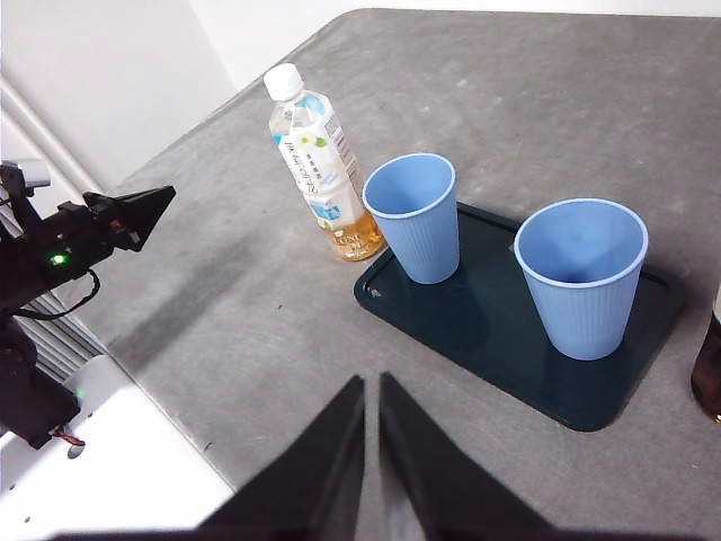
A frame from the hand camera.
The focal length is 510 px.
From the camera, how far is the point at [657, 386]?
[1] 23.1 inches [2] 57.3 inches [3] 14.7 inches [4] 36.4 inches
[3]
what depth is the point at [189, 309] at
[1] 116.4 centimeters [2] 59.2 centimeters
[2]
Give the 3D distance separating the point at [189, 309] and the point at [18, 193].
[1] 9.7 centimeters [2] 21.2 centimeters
[2]
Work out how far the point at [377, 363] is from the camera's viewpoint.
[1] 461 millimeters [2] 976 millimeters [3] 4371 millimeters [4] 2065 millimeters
[1]
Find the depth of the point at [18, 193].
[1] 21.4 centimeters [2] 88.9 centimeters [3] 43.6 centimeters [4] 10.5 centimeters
[3]
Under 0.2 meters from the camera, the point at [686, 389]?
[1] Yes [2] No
[2]
